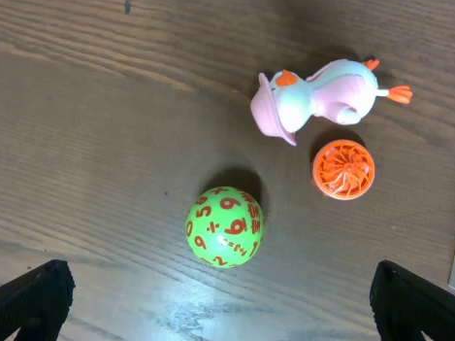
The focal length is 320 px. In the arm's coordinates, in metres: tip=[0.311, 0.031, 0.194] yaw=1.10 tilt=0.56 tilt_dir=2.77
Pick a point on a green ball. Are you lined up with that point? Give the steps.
Green ball: at (225, 224)
Going straight down, the gripper lands at: (226, 230)
Offset right in the image ≈ -0.001 m
Offset up in the image ≈ 0.004 m
Image right, in the arm's axes = (cos(yaw), sin(yaw)) = (cos(1.10), sin(1.10)) = (0.454, 0.891)
Image up, in the arm's axes = (-sin(yaw), cos(yaw)) = (-0.891, 0.454)
Move = offset right × image right + offset up × image up = -0.001 × (0.454, 0.891) + 0.004 × (-0.891, 0.454) = (-0.004, 0.001) m
Target = tip + move = (0.311, 0.031) + (-0.004, 0.001) = (0.307, 0.032) m
Distance to move = √((-0.004)² + 0.001²) = 0.004 m
Lined up (within 0.02 m)? 0.004 < 0.02, so yes
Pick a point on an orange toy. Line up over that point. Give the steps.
Orange toy: at (343, 164)
Going straight down, the gripper lands at: (226, 230)
Offset right in the image ≈ 0.099 m
Offset up in the image ≈ 0.053 m
Image right, in the arm's axes = (cos(yaw), sin(yaw)) = (cos(1.10), sin(1.10)) = (0.454, 0.891)
Image up, in the arm's axes = (-sin(yaw), cos(yaw)) = (-0.891, 0.454)
Move = offset right × image right + offset up × image up = 0.099 × (0.454, 0.891) + 0.053 × (-0.891, 0.454) = (-0.002, 0.112) m
Target = tip + move = (0.311, 0.031) + (-0.002, 0.112) = (0.309, 0.143) m
Distance to move = √((-0.002)² + 0.112²) = 0.112 m
Lined up before moving (within 0.02 m)? 0.112 ≥ 0.02, so no
